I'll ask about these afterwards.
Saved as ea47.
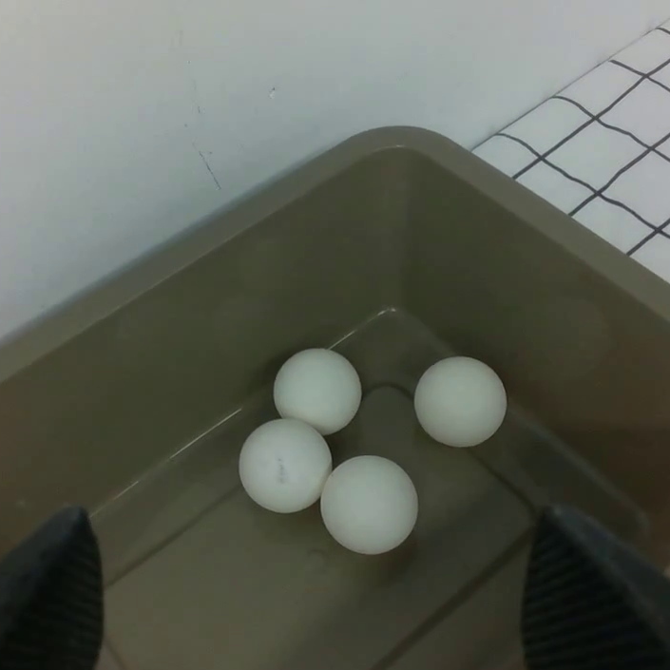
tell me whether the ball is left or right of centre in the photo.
right

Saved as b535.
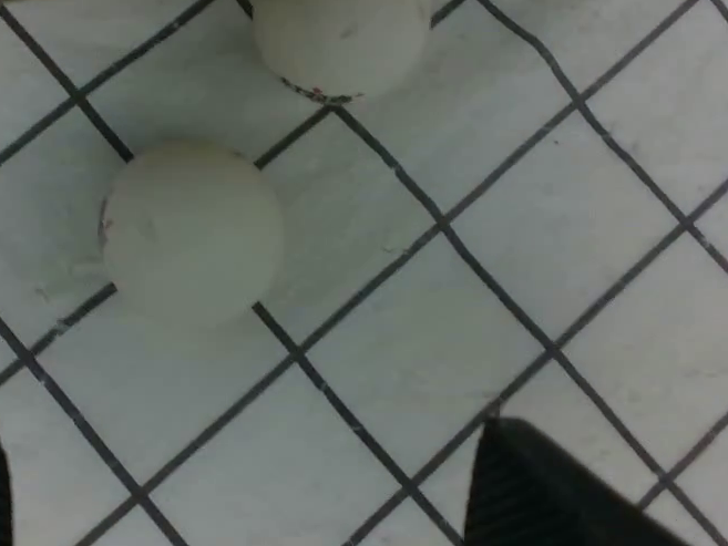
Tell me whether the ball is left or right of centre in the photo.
left

